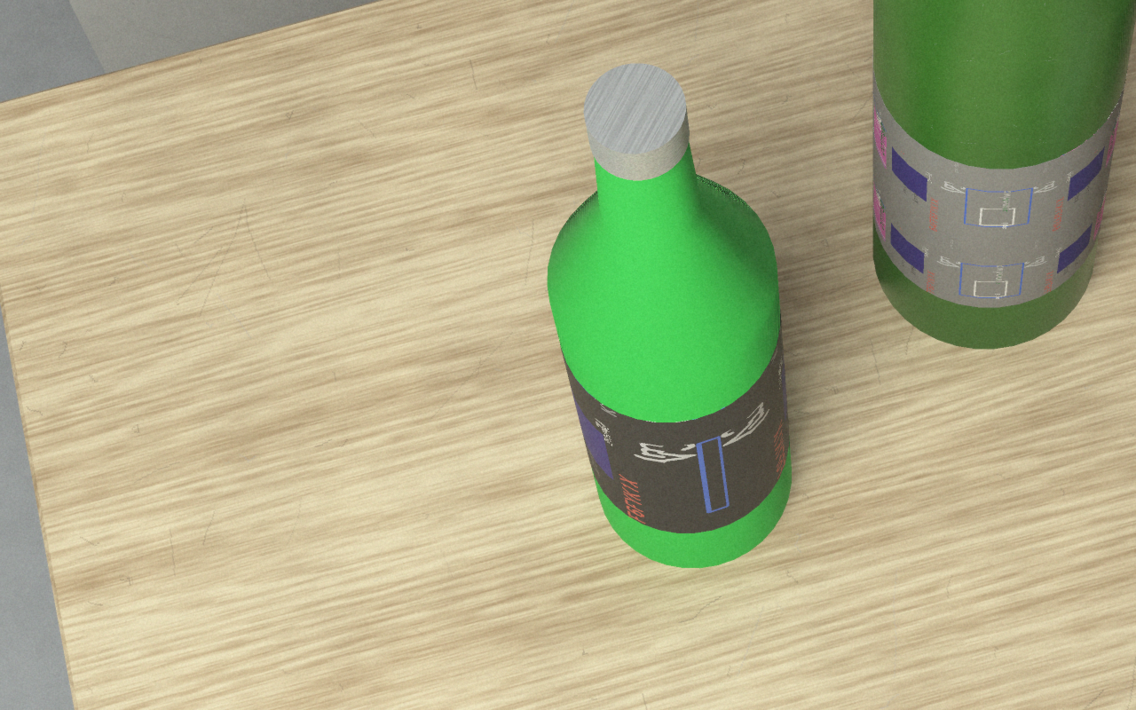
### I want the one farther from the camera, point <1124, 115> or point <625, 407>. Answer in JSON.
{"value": "point <1124, 115>"}

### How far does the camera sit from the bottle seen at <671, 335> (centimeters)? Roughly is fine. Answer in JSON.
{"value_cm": 89}

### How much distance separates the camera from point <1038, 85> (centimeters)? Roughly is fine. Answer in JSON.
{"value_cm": 91}

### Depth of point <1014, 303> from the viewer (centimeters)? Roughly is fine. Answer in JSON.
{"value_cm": 106}

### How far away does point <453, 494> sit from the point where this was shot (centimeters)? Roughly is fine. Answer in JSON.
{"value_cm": 110}

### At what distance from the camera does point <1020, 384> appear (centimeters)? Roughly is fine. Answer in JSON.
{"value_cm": 109}

